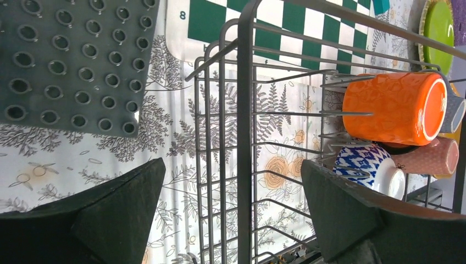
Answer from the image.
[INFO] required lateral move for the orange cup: right
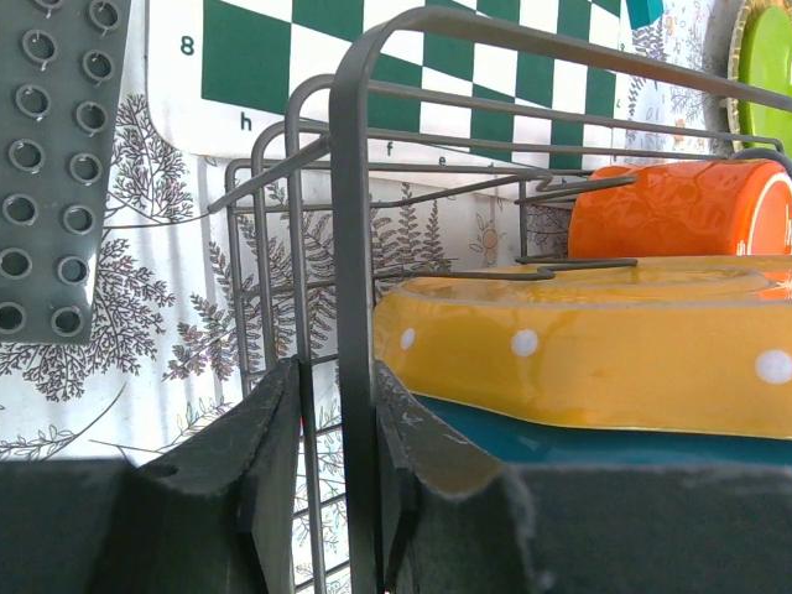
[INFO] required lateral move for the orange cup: right
